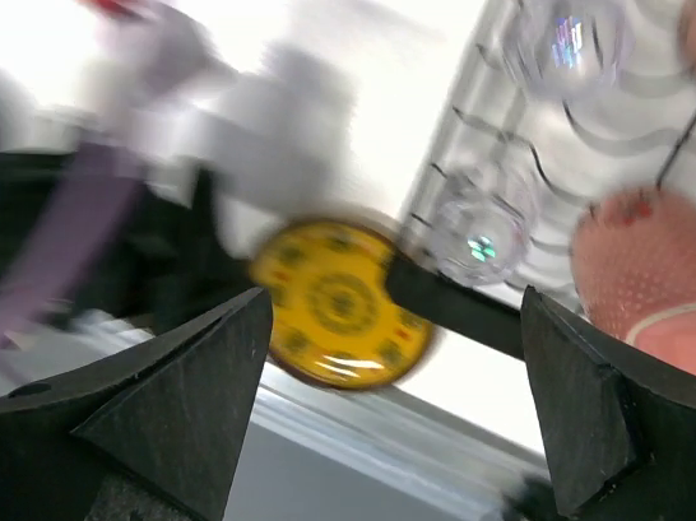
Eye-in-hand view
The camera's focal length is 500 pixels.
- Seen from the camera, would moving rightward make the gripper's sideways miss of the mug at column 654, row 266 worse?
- no
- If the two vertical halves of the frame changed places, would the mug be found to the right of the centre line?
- no
